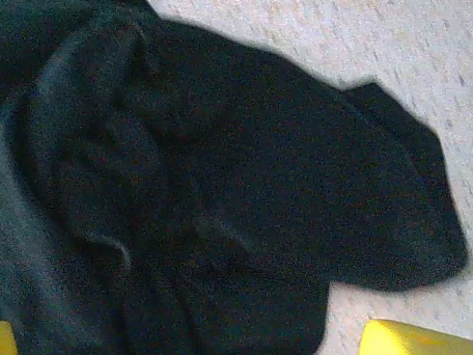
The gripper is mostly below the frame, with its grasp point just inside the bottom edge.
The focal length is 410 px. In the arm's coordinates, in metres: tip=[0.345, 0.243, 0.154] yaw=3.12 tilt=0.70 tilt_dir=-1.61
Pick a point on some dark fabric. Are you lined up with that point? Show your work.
Dark fabric: at (118, 181)
Spot straight below the gripper: (184, 315)
Gap right in the image ≈ -0.027 m
Gap up in the image ≈ 0.056 m
Image right, in the arm's axes = (cos(yaw), sin(yaw)) = (cos(3.12), sin(3.12)) = (-1.000, 0.022)
Image up, in the arm's axes = (-sin(yaw), cos(yaw)) = (-0.022, -1.000)
Move = gap right × image right + gap up × image up = -0.027 × (-1.000, 0.022) + 0.056 × (-0.022, -1.000) = (0.026, -0.057) m
Target = tip + move = (0.345, 0.243) + (0.026, -0.057) = (0.371, 0.186) m
Distance to move = √(0.026² + (-0.057)²) = 0.063 m
Lined up (within 0.02 m)? 0.063 ≥ 0.02, so no
